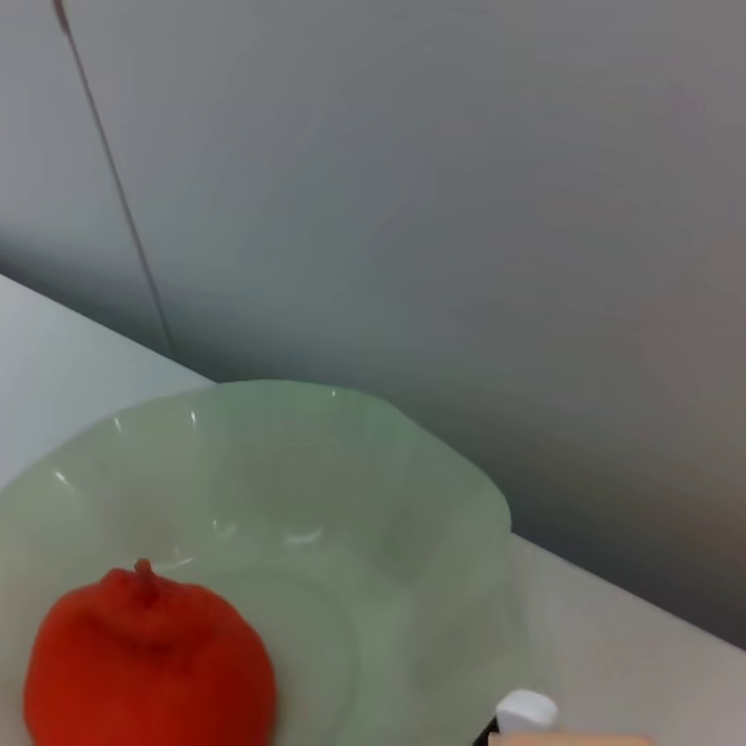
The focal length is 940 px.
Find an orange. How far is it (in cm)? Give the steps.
Pixel: (149, 676)
Opposite edges: (31, 652), (266, 652)
Size in the image = 266 - 31 = 235 px
Actual size ~ 8.0 cm
Distance from the camera = focal length * actual size / size in the image = 940 * 8.0 / 235 = 32.0 cm
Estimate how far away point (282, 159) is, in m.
0.40
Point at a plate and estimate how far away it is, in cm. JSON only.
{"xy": [353, 467], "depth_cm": 39.0}
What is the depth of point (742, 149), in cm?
27.8
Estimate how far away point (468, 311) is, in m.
0.39
